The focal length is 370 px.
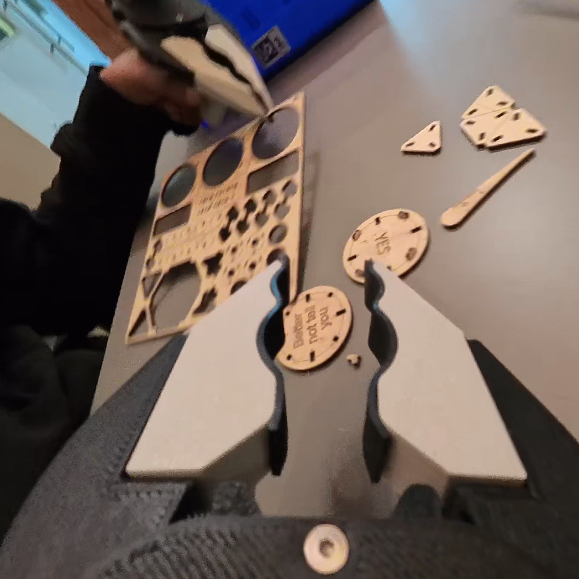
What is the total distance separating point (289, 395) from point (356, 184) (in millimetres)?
153

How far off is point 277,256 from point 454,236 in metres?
0.122

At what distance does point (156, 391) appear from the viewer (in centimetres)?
8.1

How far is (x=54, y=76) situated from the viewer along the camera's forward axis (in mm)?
4136

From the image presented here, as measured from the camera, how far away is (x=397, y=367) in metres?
0.082

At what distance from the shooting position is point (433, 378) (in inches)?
3.07

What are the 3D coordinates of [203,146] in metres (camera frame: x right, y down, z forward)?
(-0.105, -0.182, 0.488)

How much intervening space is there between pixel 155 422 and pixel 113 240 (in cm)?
41.6

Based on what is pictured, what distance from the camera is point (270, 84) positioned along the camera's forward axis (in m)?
0.467

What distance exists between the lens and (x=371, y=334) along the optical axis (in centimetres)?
10.9

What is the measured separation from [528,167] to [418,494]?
0.188 m

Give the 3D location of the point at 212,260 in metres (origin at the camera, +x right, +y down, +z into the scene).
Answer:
(-0.060, -0.023, 0.310)

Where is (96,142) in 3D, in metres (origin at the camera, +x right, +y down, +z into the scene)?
(-0.198, -0.154, 0.415)

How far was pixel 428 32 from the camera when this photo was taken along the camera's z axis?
1.017 feet

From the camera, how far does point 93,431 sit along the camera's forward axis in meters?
0.074

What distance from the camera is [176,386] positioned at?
3.23 inches
